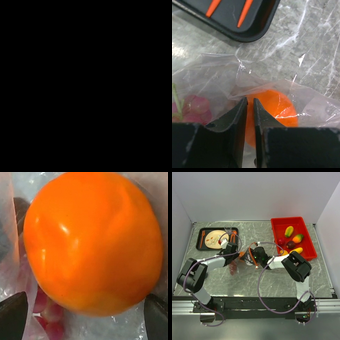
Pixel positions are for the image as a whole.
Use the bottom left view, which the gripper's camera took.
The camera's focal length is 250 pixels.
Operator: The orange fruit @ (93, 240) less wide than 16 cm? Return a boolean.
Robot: True
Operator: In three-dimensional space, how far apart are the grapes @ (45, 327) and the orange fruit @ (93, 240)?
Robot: 13.2 cm.
